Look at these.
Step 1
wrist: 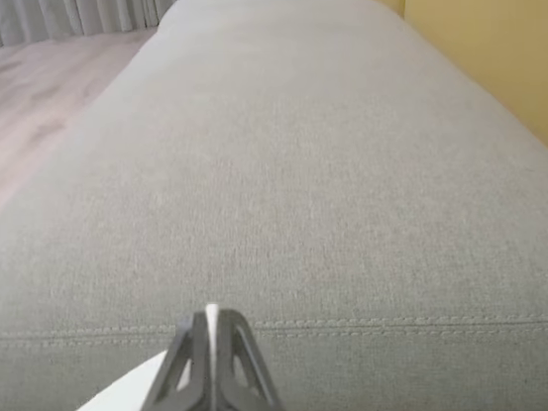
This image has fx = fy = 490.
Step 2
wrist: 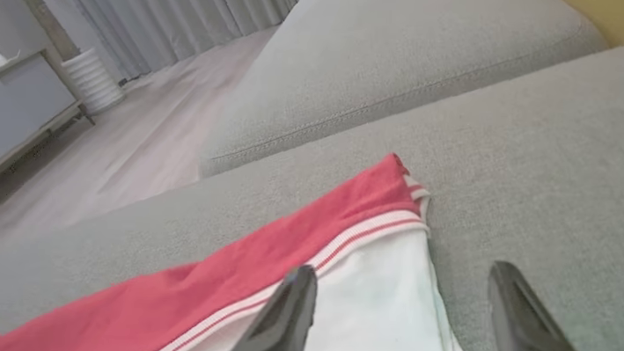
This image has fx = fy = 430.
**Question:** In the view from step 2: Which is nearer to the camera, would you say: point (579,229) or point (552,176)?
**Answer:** Point (579,229).

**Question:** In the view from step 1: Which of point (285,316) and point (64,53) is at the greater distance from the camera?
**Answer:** Point (64,53).

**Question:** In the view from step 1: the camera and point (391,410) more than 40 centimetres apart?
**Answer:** No.

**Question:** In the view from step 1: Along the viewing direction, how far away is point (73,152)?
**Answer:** Approximately 55.4 centimetres.

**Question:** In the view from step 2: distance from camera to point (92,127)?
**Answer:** Approximately 300.8 centimetres.

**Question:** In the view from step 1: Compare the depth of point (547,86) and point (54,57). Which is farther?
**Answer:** Point (54,57).

